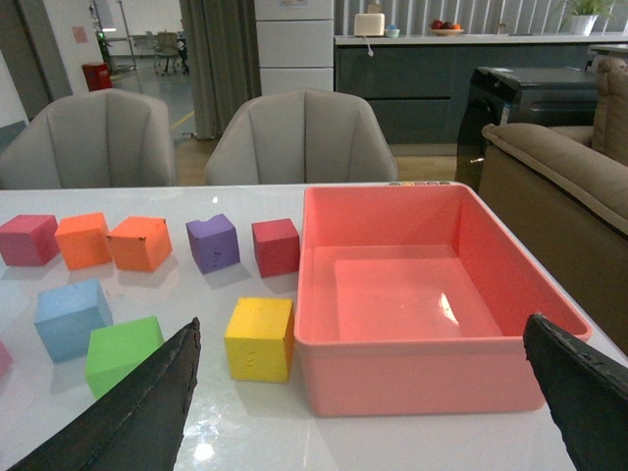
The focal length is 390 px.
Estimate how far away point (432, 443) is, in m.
0.35
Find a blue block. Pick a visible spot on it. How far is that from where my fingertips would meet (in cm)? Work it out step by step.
Where the fingertips would meet: pixel (345, 328), depth ≈ 10.0 cm
Blue block: pixel (73, 309), depth ≈ 41.8 cm
Forward = object depth - fingertip depth = 41.8 - 10.0 = 31.8 cm
Right of the fingertips ≈ -26.9 cm
Down from the fingertips ≈ 5.2 cm
Straight-line distance = sqrt(forward^2 + right^2 + down^2) = sqrt(31.8^2 + (-26.9)^2 + 5.2^2) = 42.0 cm
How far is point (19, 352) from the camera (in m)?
0.45
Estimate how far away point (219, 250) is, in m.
0.58
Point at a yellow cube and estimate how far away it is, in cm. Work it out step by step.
Location: (260, 331)
Edges: (259, 298), (259, 380)
Size in pixels = 380 - 298 = 82 px
Actual size ≈ 8.4 cm
Depth = focal length * actual size / size in pixels = 390 * 8.4 / 82 = 40.0 cm
